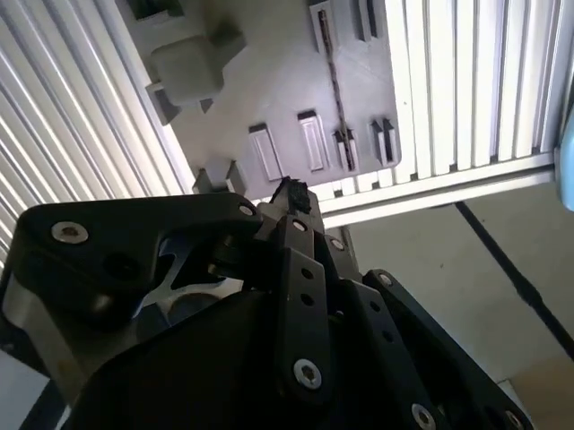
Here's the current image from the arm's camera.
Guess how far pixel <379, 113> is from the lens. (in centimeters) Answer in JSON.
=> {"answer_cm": 32.3}
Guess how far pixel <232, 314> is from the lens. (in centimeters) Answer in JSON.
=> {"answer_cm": 7.7}
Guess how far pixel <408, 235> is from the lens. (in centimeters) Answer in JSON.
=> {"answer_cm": 138.0}
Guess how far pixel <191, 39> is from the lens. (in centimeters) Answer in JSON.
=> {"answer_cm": 17.3}
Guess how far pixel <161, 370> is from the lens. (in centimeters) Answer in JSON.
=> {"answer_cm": 5.9}
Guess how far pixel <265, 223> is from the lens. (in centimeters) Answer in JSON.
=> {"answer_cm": 11.7}
